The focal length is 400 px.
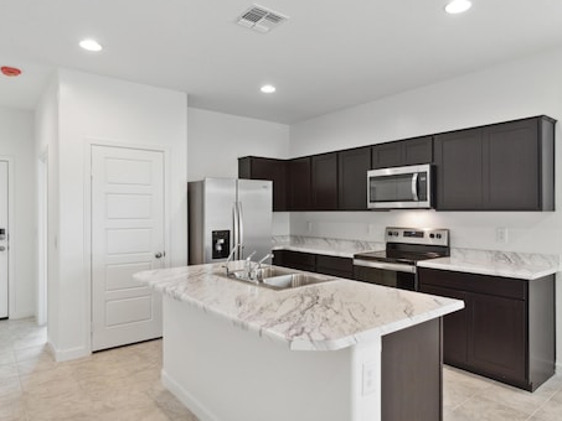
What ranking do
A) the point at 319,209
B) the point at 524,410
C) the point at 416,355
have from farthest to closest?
the point at 319,209
the point at 524,410
the point at 416,355

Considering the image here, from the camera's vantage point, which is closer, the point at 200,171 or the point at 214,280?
the point at 214,280

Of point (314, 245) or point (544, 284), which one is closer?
point (544, 284)

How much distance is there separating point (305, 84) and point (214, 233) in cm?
190

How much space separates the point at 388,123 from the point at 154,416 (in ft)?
12.2

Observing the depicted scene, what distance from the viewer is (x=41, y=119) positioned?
15.6 ft

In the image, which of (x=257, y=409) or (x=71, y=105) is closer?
(x=257, y=409)

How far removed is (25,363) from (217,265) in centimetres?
206

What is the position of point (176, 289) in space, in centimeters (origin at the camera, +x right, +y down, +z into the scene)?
(-63, 48, 251)

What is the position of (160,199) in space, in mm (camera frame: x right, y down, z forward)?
(-1290, -121, 4383)

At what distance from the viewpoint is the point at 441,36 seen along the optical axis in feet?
9.77

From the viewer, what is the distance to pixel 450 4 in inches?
98.2

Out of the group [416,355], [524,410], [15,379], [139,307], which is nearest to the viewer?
[416,355]

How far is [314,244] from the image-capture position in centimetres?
560

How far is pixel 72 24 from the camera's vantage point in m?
2.85

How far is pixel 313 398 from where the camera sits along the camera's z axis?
1826 mm

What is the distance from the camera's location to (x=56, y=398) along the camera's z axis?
3.10 m

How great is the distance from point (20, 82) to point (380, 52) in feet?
12.0

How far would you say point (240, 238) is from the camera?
15.2 feet

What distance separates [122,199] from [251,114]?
2219mm

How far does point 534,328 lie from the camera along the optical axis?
9.76 ft

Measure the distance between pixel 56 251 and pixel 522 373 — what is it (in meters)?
4.11

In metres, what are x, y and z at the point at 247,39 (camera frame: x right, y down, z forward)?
(-0.26, -1.34, 3.09)
